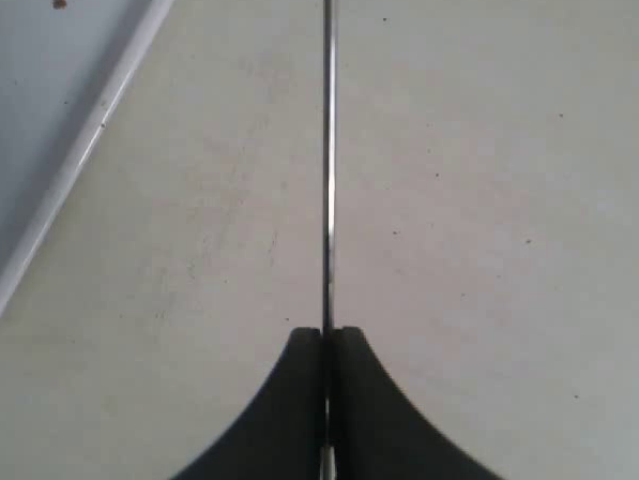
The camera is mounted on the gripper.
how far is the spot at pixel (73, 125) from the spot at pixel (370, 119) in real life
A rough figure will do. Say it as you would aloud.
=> one hundred seventeen millimetres
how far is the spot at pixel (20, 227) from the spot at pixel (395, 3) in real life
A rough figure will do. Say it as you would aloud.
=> one hundred seventy millimetres
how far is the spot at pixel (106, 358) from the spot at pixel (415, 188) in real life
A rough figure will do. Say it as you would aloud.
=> one hundred thirty-four millimetres
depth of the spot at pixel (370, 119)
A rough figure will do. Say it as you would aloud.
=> two hundred five millimetres
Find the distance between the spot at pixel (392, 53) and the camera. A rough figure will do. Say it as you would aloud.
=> two hundred six millimetres
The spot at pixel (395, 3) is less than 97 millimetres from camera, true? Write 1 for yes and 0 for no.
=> 0
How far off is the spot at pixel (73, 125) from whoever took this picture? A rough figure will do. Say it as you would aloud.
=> two hundred eight millimetres
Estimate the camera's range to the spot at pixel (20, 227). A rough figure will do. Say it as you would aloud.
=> two hundred four millimetres
